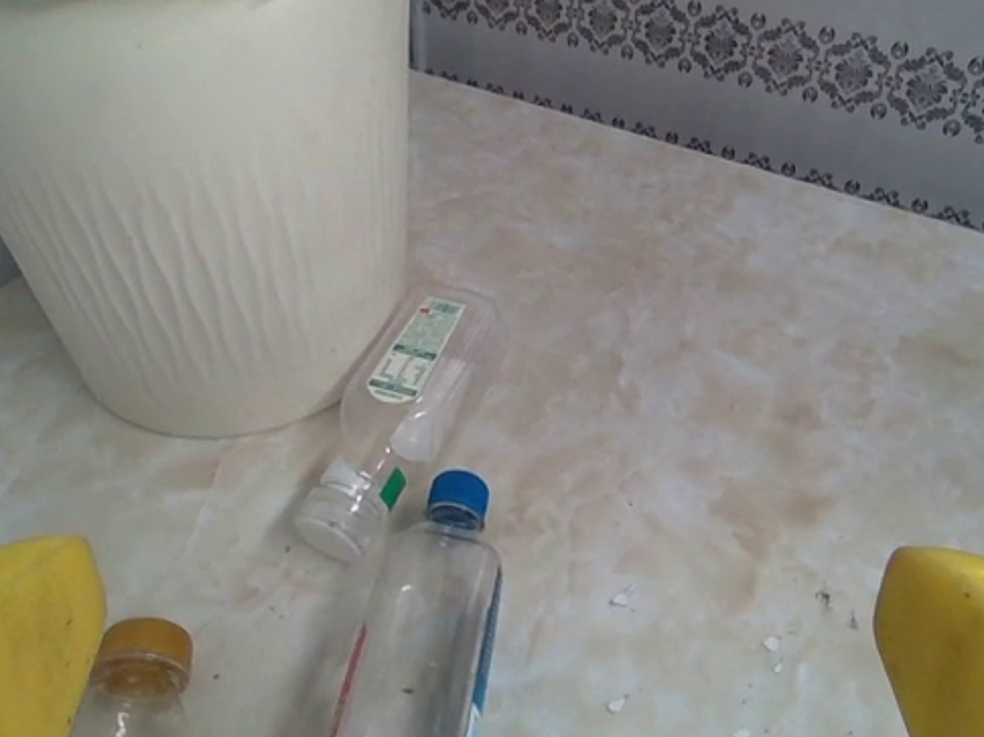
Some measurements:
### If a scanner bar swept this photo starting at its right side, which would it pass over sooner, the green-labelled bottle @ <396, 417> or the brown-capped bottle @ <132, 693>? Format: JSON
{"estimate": "the green-labelled bottle"}

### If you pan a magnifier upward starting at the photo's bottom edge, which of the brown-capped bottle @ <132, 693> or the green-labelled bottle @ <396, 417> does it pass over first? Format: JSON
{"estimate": "the brown-capped bottle"}

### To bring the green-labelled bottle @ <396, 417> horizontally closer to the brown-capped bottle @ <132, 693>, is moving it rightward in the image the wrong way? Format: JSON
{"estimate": "yes"}

